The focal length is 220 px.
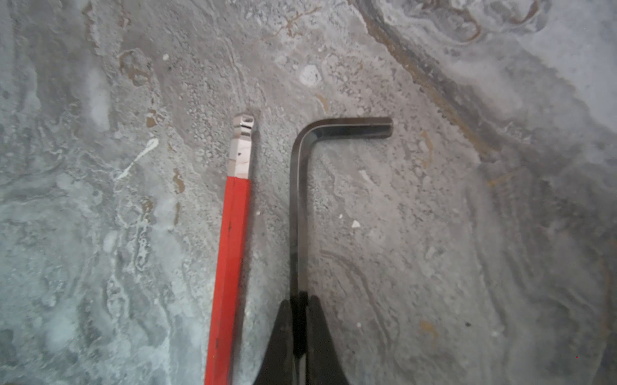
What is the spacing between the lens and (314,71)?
0.106 meters

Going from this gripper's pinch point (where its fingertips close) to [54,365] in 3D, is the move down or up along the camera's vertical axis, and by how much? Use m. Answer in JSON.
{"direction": "down", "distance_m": 0.034}

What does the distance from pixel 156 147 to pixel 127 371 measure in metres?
0.104

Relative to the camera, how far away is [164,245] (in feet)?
0.352

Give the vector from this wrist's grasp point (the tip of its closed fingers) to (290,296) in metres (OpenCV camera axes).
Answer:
(0.000, -0.004, 0.004)

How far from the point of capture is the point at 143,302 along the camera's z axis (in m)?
0.106

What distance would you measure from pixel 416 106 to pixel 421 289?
78mm

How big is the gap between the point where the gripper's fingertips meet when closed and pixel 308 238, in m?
0.030

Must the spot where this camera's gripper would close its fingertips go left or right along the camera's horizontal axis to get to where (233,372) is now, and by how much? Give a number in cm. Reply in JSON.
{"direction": "left", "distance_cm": 2.7}

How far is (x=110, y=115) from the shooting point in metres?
0.115

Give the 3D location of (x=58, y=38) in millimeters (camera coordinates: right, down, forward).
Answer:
(-132, -80, 121)

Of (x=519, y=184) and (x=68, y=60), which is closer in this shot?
(x=519, y=184)

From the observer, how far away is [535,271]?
0.302 ft

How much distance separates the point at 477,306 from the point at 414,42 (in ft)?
0.382

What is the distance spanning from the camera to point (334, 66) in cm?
10.6

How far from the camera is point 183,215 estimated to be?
0.107 meters

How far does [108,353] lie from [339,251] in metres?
0.123

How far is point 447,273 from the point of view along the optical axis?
0.095m

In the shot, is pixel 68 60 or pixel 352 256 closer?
pixel 352 256

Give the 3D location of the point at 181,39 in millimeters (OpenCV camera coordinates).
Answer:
(-59, -74, 114)

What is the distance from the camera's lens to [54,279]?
0.366 ft

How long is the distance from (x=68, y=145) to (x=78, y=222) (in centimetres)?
4.0

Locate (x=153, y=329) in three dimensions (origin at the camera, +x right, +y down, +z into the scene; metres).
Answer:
(-0.068, 0.065, 0.105)

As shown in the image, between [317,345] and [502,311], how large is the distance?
8.6cm
